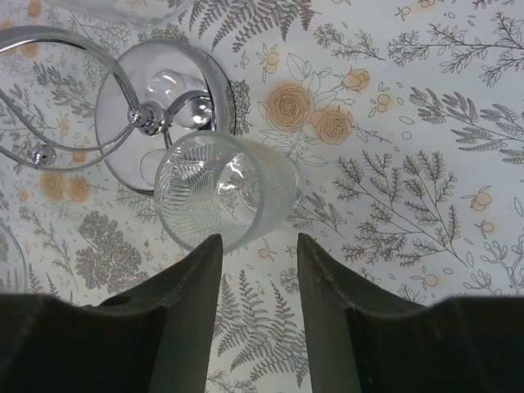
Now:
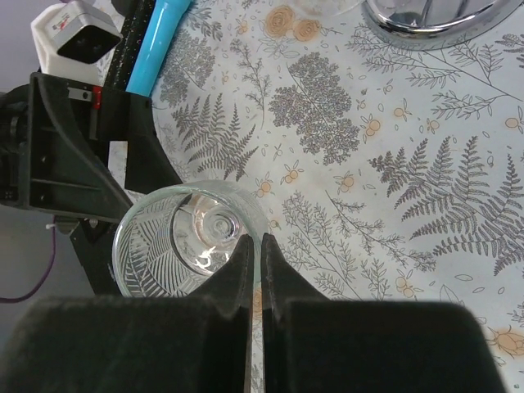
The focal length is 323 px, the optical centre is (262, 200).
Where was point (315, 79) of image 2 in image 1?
[104, 238]
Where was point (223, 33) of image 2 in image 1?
[7, 201]
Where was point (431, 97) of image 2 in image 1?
hidden
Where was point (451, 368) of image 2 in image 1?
on the gripper
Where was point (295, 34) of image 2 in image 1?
[71, 195]
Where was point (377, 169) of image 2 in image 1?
hidden
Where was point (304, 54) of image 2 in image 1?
[86, 214]
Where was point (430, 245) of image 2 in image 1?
[246, 373]
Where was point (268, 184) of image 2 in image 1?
hidden
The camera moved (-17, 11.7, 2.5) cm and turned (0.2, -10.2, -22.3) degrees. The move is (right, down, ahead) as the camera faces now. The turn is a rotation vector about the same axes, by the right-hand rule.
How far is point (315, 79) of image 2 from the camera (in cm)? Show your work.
In image 1: (104, 238)
Lens distortion: small
Corrected for the turn = (104, 238) rotated by (-0.2, 10.2, 22.3) degrees = (166, 189)
Parallax in x = 166 − 315 = -149 px
Pixels from centre = 166 − 262 = -96 px
Depth = (focal length × move right − pixels from centre × move ahead) ÷ parallax = (323 × (-17) − (-96) × 2.5) ÷ (-149) = (-5491 − (-240)) ÷ (-149) = -5251 ÷ (-149) = 35.2 cm
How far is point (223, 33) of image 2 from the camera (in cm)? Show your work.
In image 1: (7, 201)
Lens distortion: small
Corrected for the turn = (7, 201) rotated by (-0.2, 10.2, 22.3) degrees = (104, 126)
Parallax in x = 104 − 223 = -119 px
Pixels from centre = 104 − 262 = -158 px
Depth = (focal length × move right − pixels from centre × move ahead) ÷ parallax = (323 × (-17) − (-158) × 2.5) ÷ (-119) = (-5491 − (-395)) ÷ (-119) = -5096 ÷ (-119) = 42.8 cm
